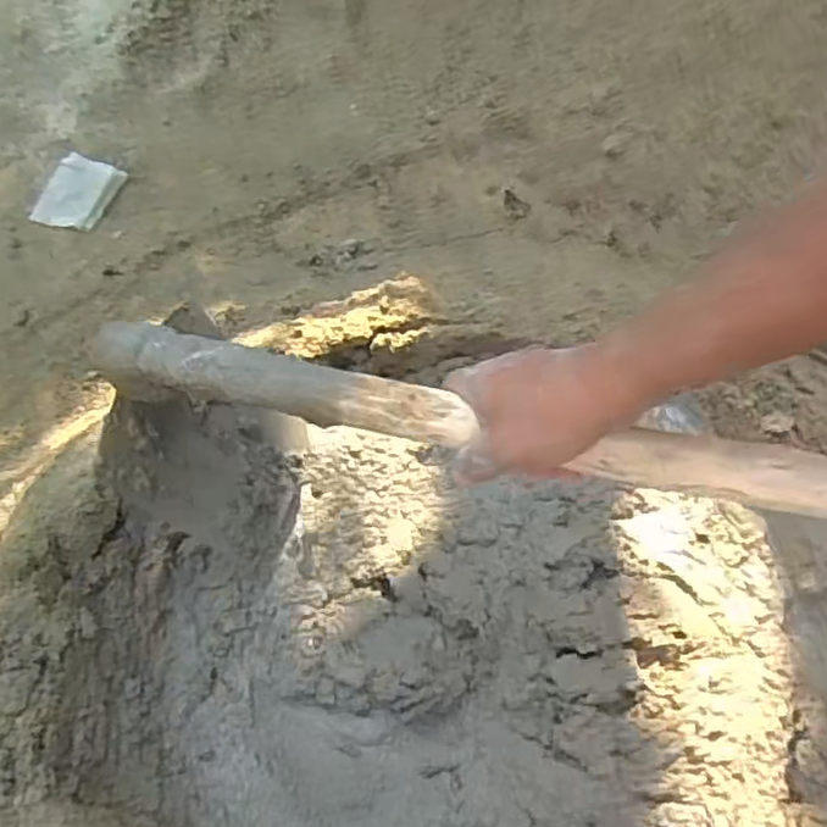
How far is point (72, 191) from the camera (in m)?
1.260
